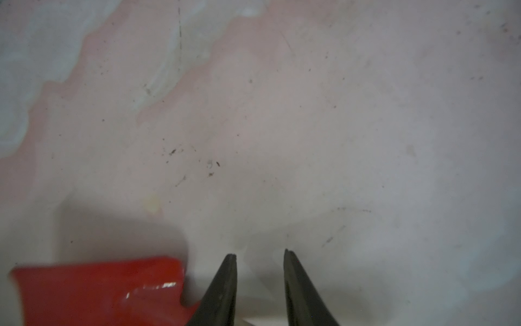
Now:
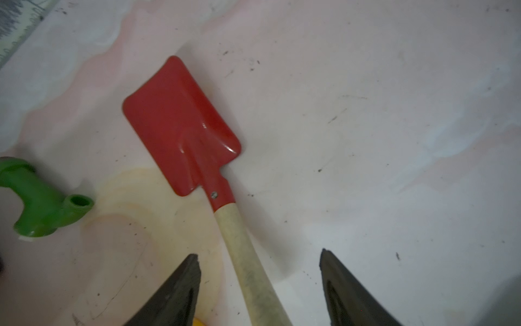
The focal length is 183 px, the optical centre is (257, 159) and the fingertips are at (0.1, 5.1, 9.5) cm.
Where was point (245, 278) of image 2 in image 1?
out of view
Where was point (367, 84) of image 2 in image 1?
[369, 190]
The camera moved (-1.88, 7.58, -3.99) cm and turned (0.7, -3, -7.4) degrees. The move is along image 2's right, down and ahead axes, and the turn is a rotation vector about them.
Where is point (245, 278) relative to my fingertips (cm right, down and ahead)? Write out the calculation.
In image 1: out of view, so can't triangulate
Depth by eye ≈ 10.9 cm
Right of the camera ≈ -0.7 cm
Down from the camera ≈ 6.6 cm
From the fingertips = (right, down, depth) - fingertips = (-0.7, 6.6, 10.9) - (0.1, 5.1, 9.5) = (-0.8, 1.5, 1.4) cm
Would closing now pinch that exact spot? no
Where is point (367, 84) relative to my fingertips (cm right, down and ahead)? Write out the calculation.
In image 1: (369, 190)
Lens distortion: small
Corrected for the turn = (369, 190) rotated by (-0.7, 3, 7.4) degrees = (378, 209)
Parallax in y = 209 - 84 = 125 px
Pixels from centre = 209 - 159 = 50 px
Depth = (focal length * move down - pixels from centre * move ahead) / parallax = (183 * 7.58 - 50 * (-3.99)) / 125 = (1387.14 - (-199.5)) / 125 = 1586.64 / 125 = 12.7 cm
Right of the camera ≈ 7.6 cm
Down from the camera ≈ -4.9 cm
From the fingertips = (right, down, depth) - fingertips = (7.6, -4.9, 12.7) - (0.1, 5.1, 9.5) = (7.5, -10.0, 3.2) cm
Would closing now pinch that exact spot? no
